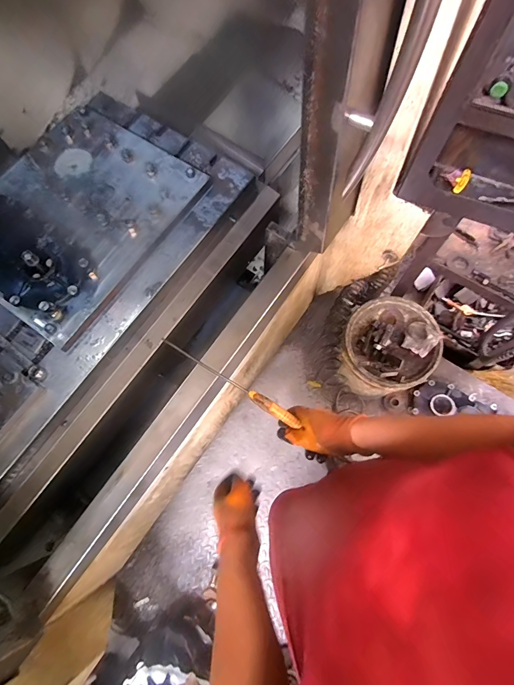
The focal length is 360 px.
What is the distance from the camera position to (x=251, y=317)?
103.5 centimetres

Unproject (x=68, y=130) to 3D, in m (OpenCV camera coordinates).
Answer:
(-0.568, -0.632, 1.102)

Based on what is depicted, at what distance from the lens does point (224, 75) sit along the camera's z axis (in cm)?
135.9

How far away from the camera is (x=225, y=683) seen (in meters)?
0.353

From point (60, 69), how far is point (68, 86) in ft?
0.249

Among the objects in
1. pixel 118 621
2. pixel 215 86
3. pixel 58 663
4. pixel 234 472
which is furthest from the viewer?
pixel 215 86

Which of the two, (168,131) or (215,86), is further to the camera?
(215,86)

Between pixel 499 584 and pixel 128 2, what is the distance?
2.618 m

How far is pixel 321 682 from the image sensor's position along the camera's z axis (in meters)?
0.250

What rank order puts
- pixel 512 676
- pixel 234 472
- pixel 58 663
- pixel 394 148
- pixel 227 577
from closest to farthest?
1. pixel 512 676
2. pixel 227 577
3. pixel 234 472
4. pixel 394 148
5. pixel 58 663

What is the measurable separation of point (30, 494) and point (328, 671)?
2.974 ft

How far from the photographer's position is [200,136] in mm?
1211

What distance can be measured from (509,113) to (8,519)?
134.5 centimetres

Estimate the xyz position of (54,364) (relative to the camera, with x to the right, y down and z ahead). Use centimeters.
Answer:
(-49.9, 5.5, 87.3)

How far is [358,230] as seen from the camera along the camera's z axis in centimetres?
105.2

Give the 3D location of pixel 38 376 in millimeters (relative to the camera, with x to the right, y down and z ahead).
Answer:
(-527, 84, 855)

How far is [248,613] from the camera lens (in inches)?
16.77

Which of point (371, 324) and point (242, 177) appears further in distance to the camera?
point (371, 324)

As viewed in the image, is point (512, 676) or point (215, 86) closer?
point (512, 676)

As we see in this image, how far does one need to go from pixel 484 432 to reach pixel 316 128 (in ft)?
1.889

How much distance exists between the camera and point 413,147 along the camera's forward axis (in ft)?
2.639

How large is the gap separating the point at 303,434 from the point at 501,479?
32.6cm

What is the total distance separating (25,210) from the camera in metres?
0.916
